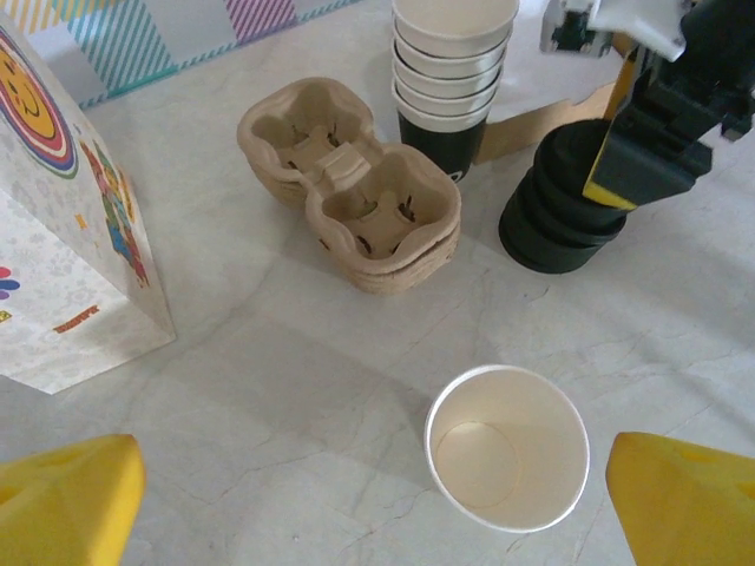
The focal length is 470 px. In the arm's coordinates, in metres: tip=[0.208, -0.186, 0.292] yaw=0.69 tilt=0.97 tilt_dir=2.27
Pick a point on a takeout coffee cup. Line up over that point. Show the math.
Takeout coffee cup: pixel (507, 461)
Going straight down, the gripper lands at: (383, 523)
Error right in the picture: about 0.094 m
Error up in the picture: about 0.040 m
Picture right, in the arm's axes = (cos(yaw), sin(yaw)) = (cos(0.69), sin(0.69)) = (0.771, 0.637)
Picture up, in the arm's axes = (-sin(yaw), cos(yaw)) = (-0.637, 0.771)
Move = error right * picture right + error up * picture up = 0.094 * (0.771, 0.637) + 0.040 * (-0.637, 0.771) = (0.047, 0.091) m
Target = tip + move = (0.208, -0.186) + (0.047, 0.091) = (0.255, -0.095) m
Length of the move = sqrt(0.047^2 + 0.091^2) = 0.102 m
Lined up before moving (within 0.02 m)? 0.102 >= 0.02, so no
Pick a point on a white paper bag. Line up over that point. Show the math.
White paper bag: pixel (59, 236)
Going straight down, the gripper lands at: (383, 523)
Error right in the picture: about -0.182 m
Error up in the picture: about 0.141 m
Picture right, in the arm's axes = (cos(yaw), sin(yaw)) = (cos(0.69), sin(0.69)) = (0.771, 0.637)
Picture up, in the arm's axes = (-sin(yaw), cos(yaw)) = (-0.637, 0.771)
Move = error right * picture right + error up * picture up = -0.182 * (0.771, 0.637) + 0.141 * (-0.637, 0.771) = (-0.230, -0.007) m
Target = tip + move = (0.208, -0.186) + (-0.230, -0.007) = (-0.022, -0.193) m
Length of the move = sqrt((-0.230)^2 + (-0.007)^2) = 0.230 m
Lined up before moving (within 0.02 m)? 0.230 >= 0.02, so no
